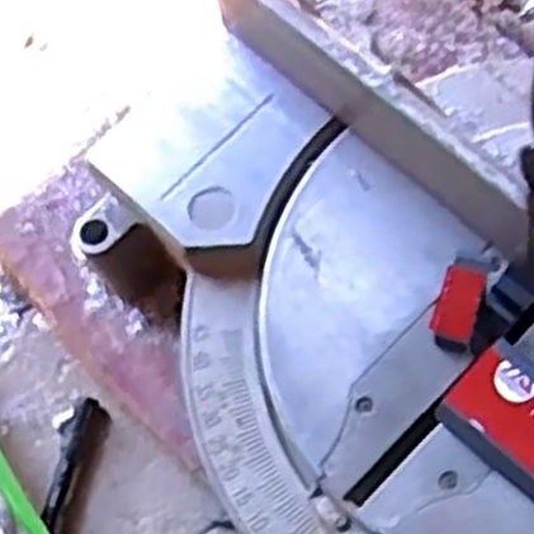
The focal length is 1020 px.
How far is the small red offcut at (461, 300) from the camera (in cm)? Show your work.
Edge pixels: (471, 261), (445, 349)
Physical size ≈ 4.6 cm
Size in pixels = sqrt((471 - 445)^2 + (349 - 261)^2) = 92 px
Distance from the camera = focal length * physical size / size in pixels = 1020 * 4.6 / 92 = 51.0 cm
